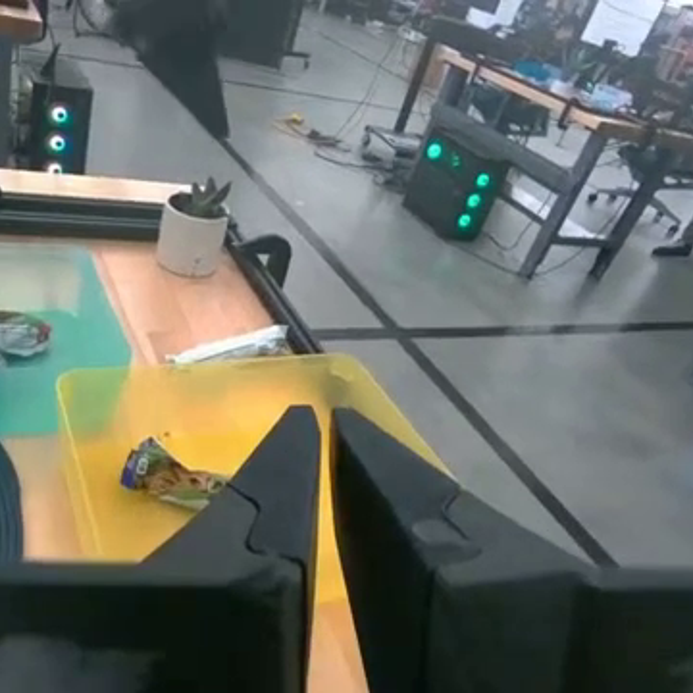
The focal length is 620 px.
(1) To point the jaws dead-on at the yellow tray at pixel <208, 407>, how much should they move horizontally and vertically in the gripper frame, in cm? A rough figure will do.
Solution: Shift 5 centimetres to the left and 17 centimetres down.
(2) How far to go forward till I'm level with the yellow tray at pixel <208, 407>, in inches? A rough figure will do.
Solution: It's 14 inches.
